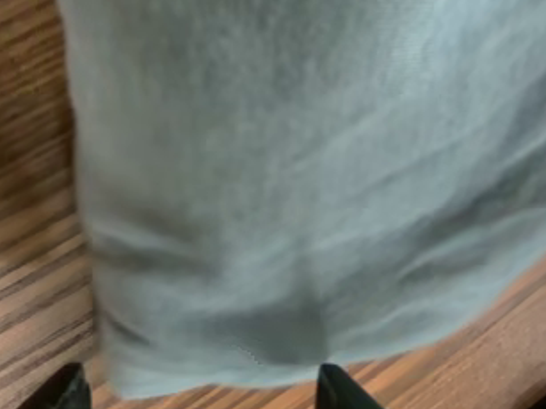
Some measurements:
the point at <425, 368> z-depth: 21.2 centimeters.
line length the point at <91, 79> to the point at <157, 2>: 1.8 centimeters.
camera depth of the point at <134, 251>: 10.7 centimeters.
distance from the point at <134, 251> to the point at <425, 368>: 14.1 centimeters.
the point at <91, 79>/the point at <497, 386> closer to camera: The point at <91, 79>.
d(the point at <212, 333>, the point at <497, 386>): 17.3 centimeters.
